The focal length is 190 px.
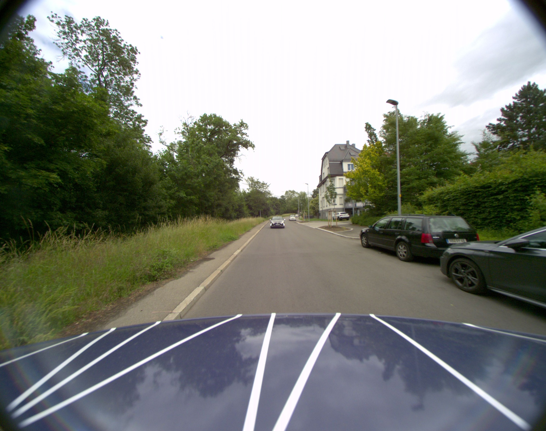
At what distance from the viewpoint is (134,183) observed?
485 inches

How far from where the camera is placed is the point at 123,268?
4134mm

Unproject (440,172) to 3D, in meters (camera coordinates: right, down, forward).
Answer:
(14.11, -3.83, 16.25)

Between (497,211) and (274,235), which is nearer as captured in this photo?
(497,211)

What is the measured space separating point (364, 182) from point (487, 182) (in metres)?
12.6

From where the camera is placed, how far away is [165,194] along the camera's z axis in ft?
54.6

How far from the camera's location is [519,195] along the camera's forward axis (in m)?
6.51

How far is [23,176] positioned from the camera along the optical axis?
616 centimetres

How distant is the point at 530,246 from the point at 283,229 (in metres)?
18.3

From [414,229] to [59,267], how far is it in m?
9.30

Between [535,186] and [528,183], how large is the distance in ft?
0.59

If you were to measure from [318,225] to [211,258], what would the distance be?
19369 mm

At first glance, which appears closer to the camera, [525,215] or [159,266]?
[159,266]

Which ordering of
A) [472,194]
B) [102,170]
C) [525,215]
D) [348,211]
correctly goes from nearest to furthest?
[525,215]
[472,194]
[102,170]
[348,211]

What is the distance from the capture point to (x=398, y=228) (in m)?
6.74

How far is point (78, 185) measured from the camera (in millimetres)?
9669

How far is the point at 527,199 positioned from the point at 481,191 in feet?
3.89

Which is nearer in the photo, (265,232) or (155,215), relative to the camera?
(155,215)

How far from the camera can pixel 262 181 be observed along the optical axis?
62.5 metres

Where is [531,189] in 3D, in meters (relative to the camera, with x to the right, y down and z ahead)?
(8.29, -0.90, 6.17)

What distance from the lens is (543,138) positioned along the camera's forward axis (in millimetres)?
16480

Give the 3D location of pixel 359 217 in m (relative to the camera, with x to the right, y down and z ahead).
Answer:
(10.48, 0.03, 23.60)

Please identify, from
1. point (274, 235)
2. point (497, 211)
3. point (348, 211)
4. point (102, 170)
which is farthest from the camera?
point (348, 211)
